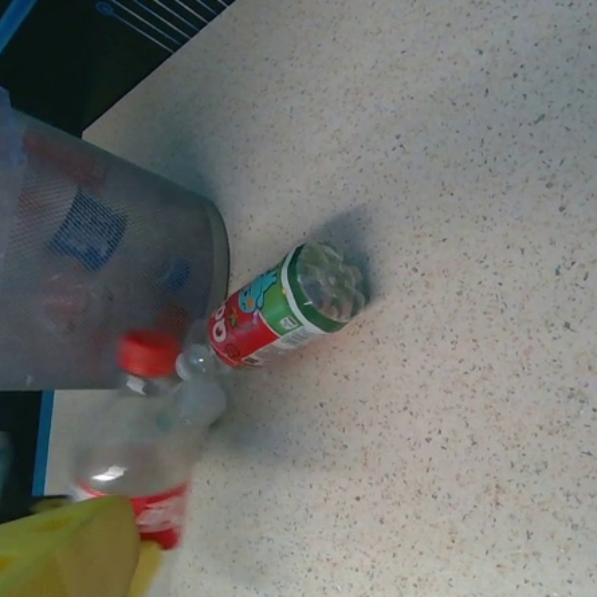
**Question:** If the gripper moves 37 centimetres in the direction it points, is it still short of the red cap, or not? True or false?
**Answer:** False

